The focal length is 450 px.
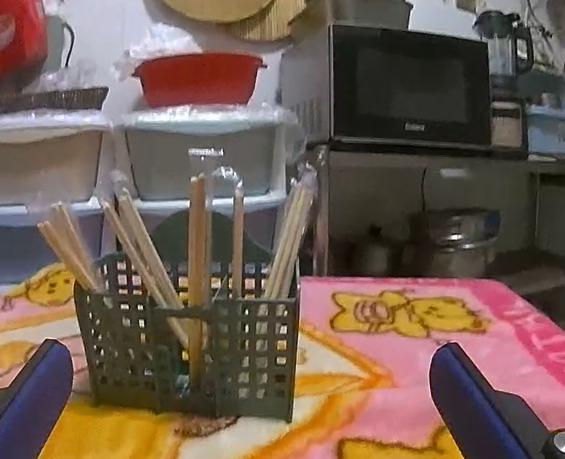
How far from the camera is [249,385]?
1.095ft

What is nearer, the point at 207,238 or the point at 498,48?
the point at 207,238

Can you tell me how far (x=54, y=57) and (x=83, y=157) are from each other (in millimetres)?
400

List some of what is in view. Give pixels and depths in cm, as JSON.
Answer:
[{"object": "caddy", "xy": [187, 350], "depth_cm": 33.4}]

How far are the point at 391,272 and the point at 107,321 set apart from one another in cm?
100.2

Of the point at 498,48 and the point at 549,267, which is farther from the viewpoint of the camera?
the point at 549,267

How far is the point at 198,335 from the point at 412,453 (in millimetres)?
184

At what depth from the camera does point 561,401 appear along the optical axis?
305 millimetres

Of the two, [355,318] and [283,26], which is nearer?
[355,318]

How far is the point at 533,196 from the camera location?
1.631 metres

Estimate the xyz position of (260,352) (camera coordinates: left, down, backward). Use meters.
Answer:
(0.016, 0.093, -0.327)

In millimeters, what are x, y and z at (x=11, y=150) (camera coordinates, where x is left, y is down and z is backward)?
(524, -154, -740)

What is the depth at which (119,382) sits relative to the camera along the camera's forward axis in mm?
340

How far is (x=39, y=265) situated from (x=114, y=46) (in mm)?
630

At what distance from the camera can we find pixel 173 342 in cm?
33.1

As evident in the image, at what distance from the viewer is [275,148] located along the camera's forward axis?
91.3 centimetres

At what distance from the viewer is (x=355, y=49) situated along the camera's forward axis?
35.11 inches

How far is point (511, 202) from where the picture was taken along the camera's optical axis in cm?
159.6
